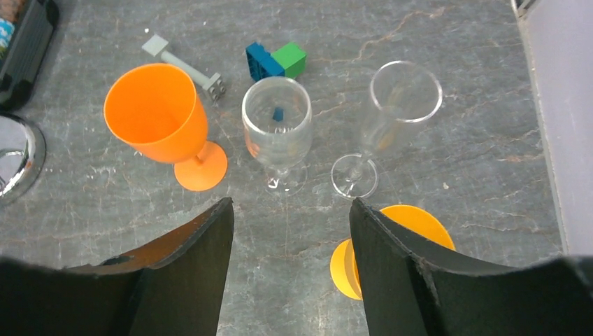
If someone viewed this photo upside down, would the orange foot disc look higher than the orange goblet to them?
Yes.
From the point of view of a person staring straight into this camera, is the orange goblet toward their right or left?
Right.
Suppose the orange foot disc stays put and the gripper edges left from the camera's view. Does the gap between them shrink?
Yes.
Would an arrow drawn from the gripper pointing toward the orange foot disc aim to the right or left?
Left.
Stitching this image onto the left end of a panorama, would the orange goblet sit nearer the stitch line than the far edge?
No.
